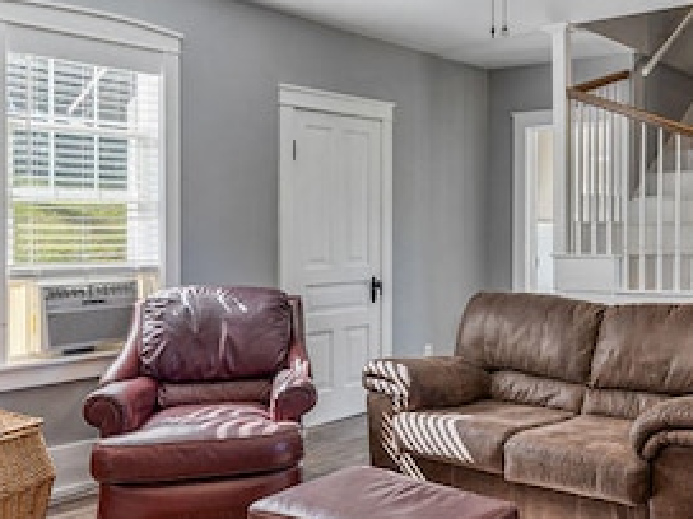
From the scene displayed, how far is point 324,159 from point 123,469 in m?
2.51

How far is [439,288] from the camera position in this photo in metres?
6.13

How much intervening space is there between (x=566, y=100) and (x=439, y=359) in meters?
2.02

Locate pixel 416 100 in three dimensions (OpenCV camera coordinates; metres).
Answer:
(0.54, -1.19, 5.87)

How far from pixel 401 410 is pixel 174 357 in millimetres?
1113

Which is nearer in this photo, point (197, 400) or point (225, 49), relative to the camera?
point (197, 400)

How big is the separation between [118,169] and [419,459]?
84.0 inches

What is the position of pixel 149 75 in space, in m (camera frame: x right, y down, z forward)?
(-0.98, -0.97, 4.39)

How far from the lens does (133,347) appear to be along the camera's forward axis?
13.1ft

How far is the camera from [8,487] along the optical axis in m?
3.45

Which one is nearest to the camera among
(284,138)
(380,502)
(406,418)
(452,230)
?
(380,502)

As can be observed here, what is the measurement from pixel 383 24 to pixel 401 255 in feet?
5.44

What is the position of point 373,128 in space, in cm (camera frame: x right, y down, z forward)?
(21, -92, 556)

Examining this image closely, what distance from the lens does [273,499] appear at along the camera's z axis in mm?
2675

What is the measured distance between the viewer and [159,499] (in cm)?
340

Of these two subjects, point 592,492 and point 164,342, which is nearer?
point 592,492

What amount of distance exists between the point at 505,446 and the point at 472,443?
0.16m

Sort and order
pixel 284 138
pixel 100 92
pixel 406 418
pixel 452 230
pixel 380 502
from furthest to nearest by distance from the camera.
pixel 452 230 → pixel 284 138 → pixel 100 92 → pixel 406 418 → pixel 380 502

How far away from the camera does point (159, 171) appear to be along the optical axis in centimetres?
445

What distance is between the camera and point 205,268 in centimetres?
469

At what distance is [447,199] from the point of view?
6125mm

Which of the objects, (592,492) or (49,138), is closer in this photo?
(592,492)

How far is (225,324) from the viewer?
4.05 meters
